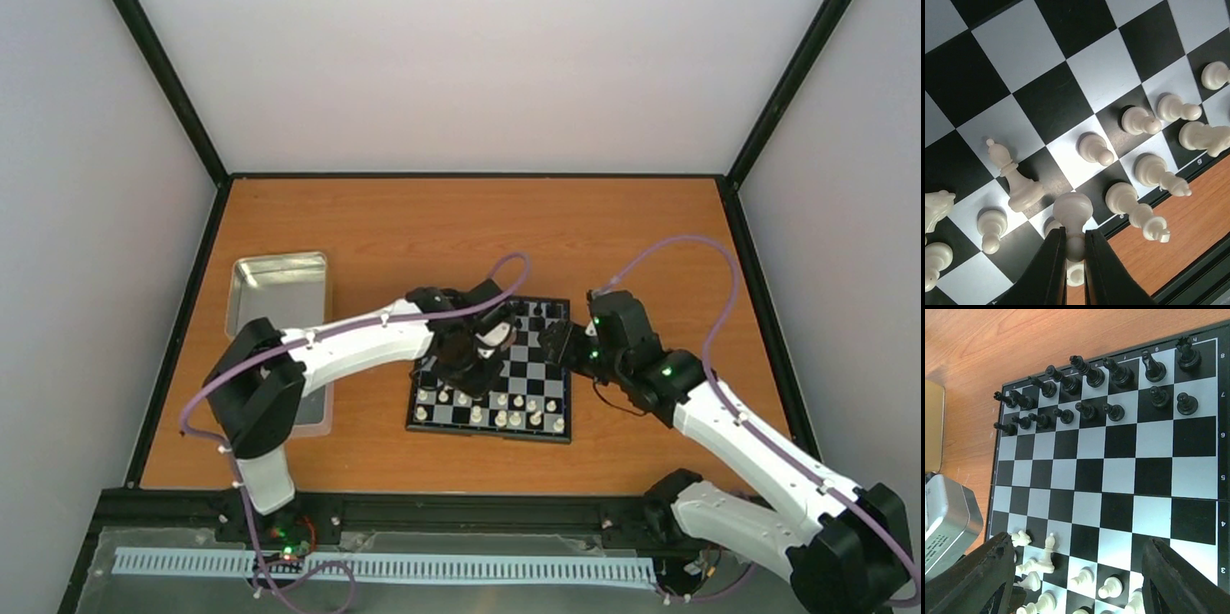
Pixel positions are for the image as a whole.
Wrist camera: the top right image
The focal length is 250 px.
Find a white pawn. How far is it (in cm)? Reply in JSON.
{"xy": [1072, 208], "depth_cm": 9.3}
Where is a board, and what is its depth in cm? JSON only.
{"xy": [1018, 38], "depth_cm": 11.5}
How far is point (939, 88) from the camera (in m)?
0.112
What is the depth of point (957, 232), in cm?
13.3
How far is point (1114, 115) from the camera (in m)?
0.139
